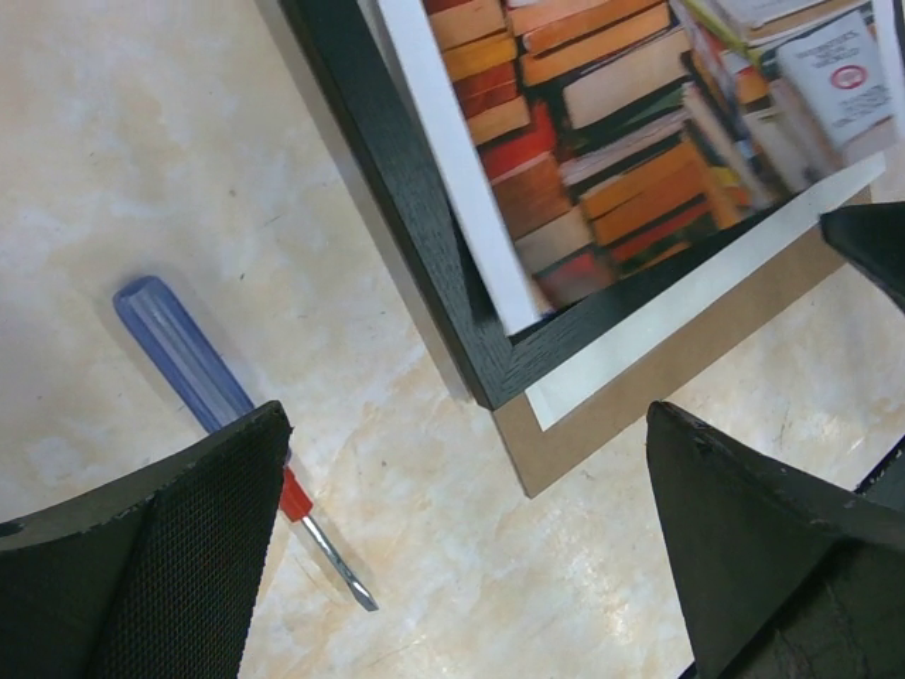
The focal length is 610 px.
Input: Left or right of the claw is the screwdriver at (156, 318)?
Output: Left
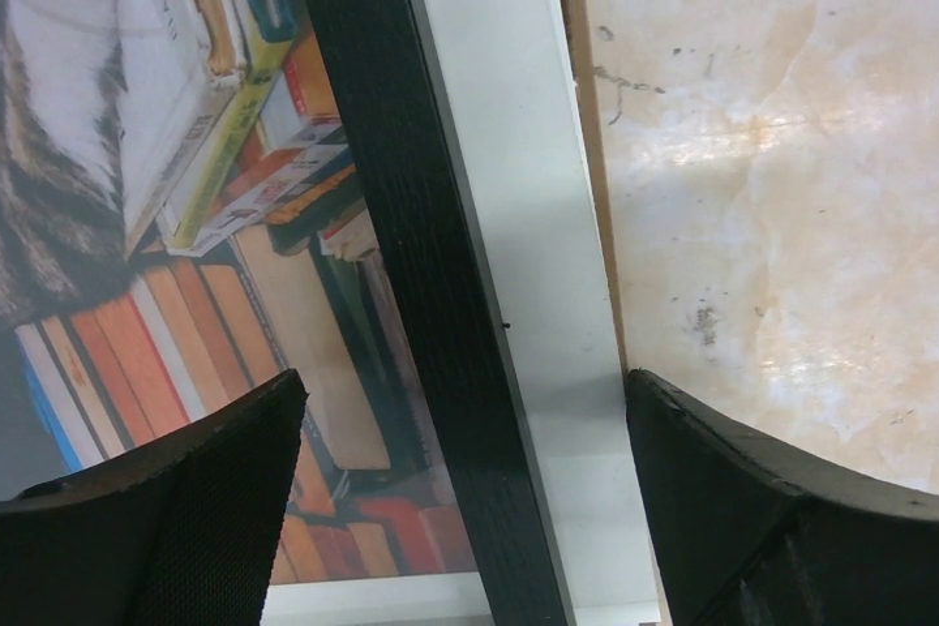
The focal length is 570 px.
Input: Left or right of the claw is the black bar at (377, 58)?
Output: Left
